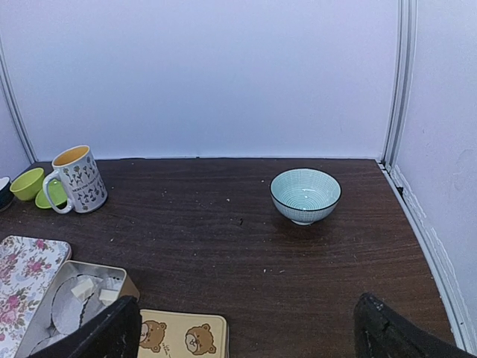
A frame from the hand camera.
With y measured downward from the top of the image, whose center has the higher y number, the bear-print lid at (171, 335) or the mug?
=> the bear-print lid
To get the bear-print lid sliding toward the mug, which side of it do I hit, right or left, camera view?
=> right
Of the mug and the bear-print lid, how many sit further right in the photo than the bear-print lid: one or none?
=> none
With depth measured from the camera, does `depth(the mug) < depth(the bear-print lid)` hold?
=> no
